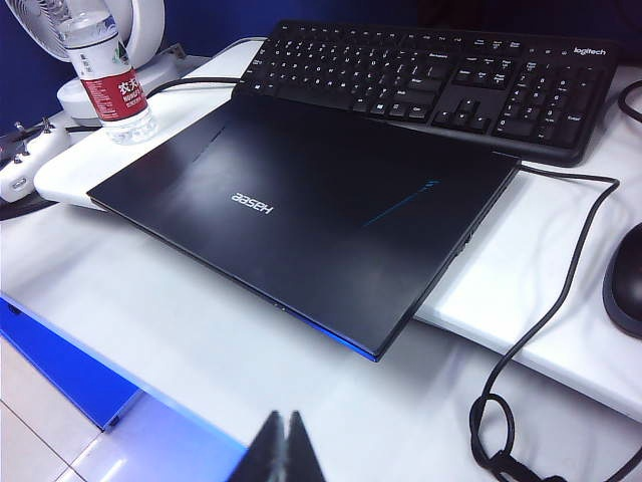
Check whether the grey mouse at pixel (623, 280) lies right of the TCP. yep
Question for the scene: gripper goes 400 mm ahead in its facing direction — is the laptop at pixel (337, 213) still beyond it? nope
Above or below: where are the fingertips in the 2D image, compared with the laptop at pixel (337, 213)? The fingertips appear below the laptop at pixel (337, 213) in the 2D image.
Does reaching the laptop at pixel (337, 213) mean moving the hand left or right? right
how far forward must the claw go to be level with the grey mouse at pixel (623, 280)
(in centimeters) Estimated 17.9 cm.
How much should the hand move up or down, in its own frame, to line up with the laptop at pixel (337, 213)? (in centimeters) The up/down move of the end effector in its own frame that lines it up with the laptop at pixel (337, 213) is 10.2 cm down.
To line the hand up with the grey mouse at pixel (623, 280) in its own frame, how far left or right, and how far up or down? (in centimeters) Shift 19.6 cm to the right and 9.4 cm down.
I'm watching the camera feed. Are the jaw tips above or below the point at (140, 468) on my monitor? In the image, the jaw tips are above the point at (140, 468).
